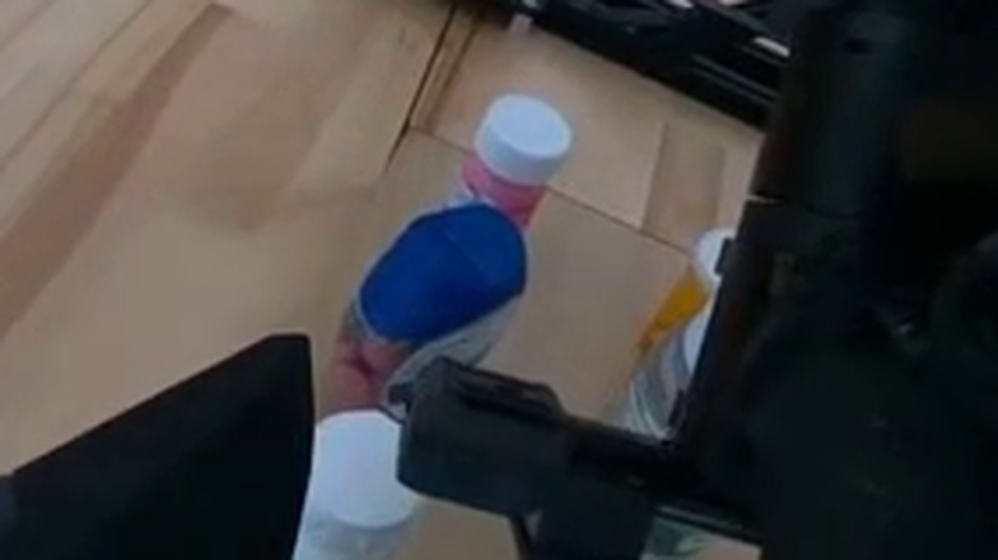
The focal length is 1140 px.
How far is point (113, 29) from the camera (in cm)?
61.0
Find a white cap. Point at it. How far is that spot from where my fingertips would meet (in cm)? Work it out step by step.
Where the fingertips would meet: pixel (687, 398), depth ≈ 11.0 cm
White cap: pixel (523, 138), depth ≈ 48.1 cm
Ahead = object depth − fingertip depth = 48.1 − 11.0 = 37.1 cm
Right of the fingertips ≈ -3.5 cm
Down from the fingertips ≈ -4.5 cm
Straight-line distance = √(ahead² + right² + down²) = √(37.1² + (-3.5)² + (-4.5)²) = 37.5 cm
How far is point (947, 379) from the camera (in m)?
0.208
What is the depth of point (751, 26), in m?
0.752
